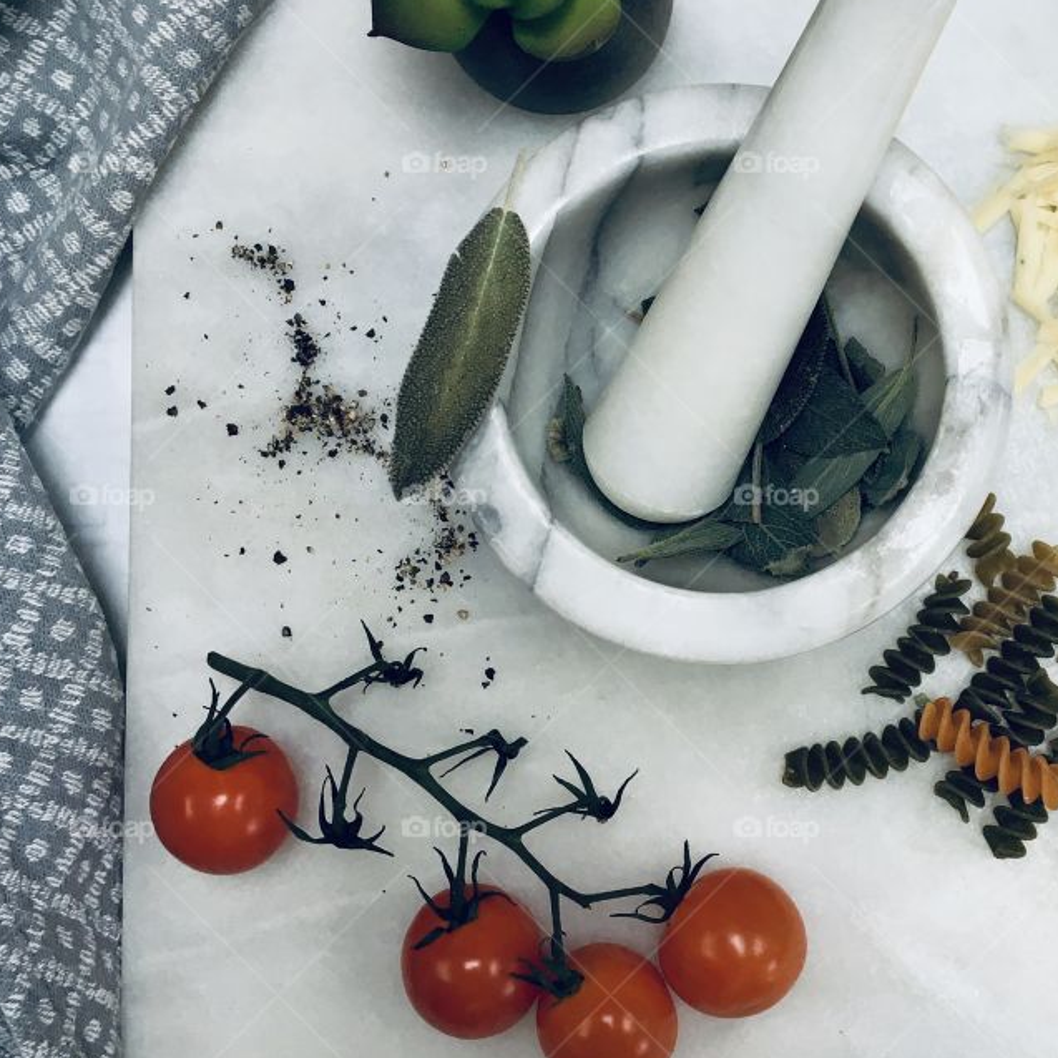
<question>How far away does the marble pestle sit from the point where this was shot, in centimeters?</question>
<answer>44.1</answer>
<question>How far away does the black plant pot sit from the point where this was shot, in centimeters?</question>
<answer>50.4</answer>
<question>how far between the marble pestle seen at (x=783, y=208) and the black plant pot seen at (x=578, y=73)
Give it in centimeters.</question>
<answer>8.1</answer>
